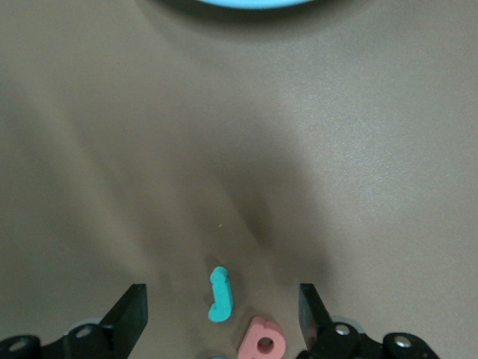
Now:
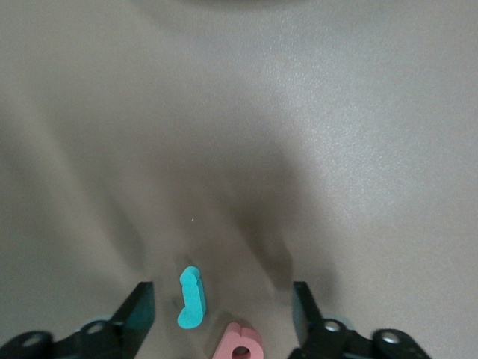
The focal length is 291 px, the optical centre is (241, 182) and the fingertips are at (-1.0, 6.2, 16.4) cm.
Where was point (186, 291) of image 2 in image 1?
[215, 289]
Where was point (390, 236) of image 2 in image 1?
[397, 237]
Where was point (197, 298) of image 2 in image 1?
[226, 294]
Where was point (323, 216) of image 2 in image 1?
[336, 220]
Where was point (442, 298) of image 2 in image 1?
[447, 292]
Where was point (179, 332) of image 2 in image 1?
[210, 325]
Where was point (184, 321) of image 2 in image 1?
[214, 315]
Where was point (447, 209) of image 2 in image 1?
[449, 213]
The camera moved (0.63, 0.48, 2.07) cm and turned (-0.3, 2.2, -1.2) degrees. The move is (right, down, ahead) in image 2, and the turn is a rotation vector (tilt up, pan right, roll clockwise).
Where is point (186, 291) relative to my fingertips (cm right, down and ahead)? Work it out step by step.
Same point in image 1: (215, 289)
Lens distortion: small
Corrected for the turn = (215, 289) rotated by (0.3, -2.2, 1.2) degrees = (202, 287)
Shift in x = 202 - 186 = 16 px
Pixels from centre = 202 - 241 = -39 px
Depth = (focal length · move right - pixels from centre · move ahead) / shift = (291 · 0.63 - (-39) · 2.07) / 16 = (183.33 - (-80.73)) / 16 = 264.06 / 16 = 16.5 cm
Right of the camera = (x - centre x) · depth / focal length = (186 - 241) · 16.5 / 291 = -3.1 cm
Down from the camera = (y - centre y) · depth / focal length = (291 - 182) · 16.5 / 291 = 6.2 cm
From the fingertips = (right, down, depth) - fingertips = (-3.1, 6.2, 16.5) - (-1.0, 6.2, 16.4) = (-2.1, 0.0, 0.1) cm
Would the fingertips close on that exact spot? maybe
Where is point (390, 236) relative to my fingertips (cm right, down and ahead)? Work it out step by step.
Same point in image 1: (397, 237)
Lens distortion: small
Corrected for the turn = (397, 237) rotated by (0.3, -2.2, 1.2) degrees = (382, 237)
Shift in x = 382 - 390 = -8 px, too small to triangulate
Depth by eye ≈ 15.1 cm
Right of the camera = (x - centre x) · depth / focal length = (390 - 241) · 15.1 / 291 = 7.7 cm
Down from the camera = (y - centre y) · depth / focal length = (236 - 182) · 15.1 / 291 = 2.8 cm
From the fingertips = (right, down, depth) - fingertips = (7.7, 2.8, 15.1) - (-1.0, 6.2, 16.4) = (8.7, -3.4, -1.3) cm
Would the fingertips close on that exact spot? no
